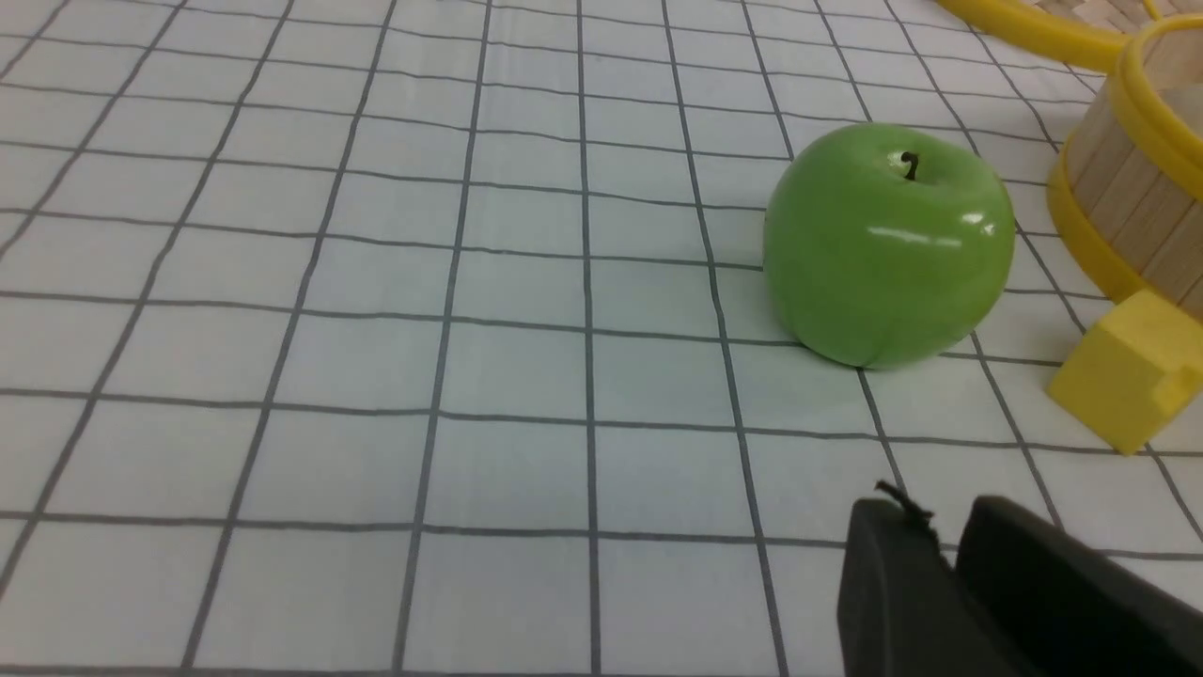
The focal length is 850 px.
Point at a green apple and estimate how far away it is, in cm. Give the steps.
Location: (887, 217)
Edges: (768, 207), (1001, 291)
Size in the image = √((1001 − 768)² + (291 − 207)²) = 248 px
Actual size ≈ 7.6 cm
Depth = focal length × actual size / size in the image = 850 × 7.6 / 248 = 26.0 cm
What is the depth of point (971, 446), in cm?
27.8
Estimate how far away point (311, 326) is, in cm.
27.3
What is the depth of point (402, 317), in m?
0.281
